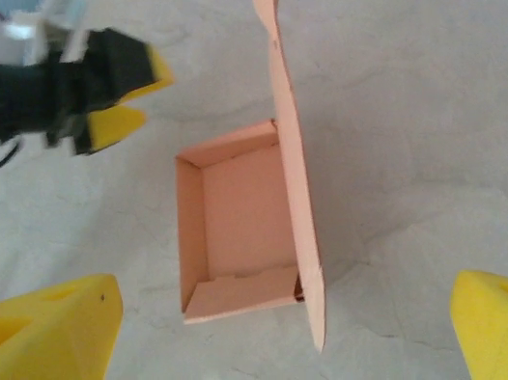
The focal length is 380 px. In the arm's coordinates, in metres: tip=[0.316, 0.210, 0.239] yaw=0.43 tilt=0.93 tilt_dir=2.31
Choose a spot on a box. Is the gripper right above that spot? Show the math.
Box: at (239, 226)
Where the gripper would land: (397, 306)
Error right in the image ≈ -0.136 m
Error up in the image ≈ 0.072 m
Image right, in the arm's axes = (cos(yaw), sin(yaw)) = (cos(0.43), sin(0.43)) = (0.909, 0.417)
Image up, in the arm's axes = (-sin(yaw), cos(yaw)) = (-0.417, 0.909)
Move = error right · image right + error up · image up = -0.136 · (0.909, 0.417) + 0.072 · (-0.417, 0.909) = (-0.154, 0.009) m
New position = tip + move = (0.316, 0.210) + (-0.154, 0.009) = (0.162, 0.219) m
Distance to move = √((-0.154)² + 0.009²) = 0.154 m
Lined up (within 0.02 m)? 0.154 ≥ 0.02, so no
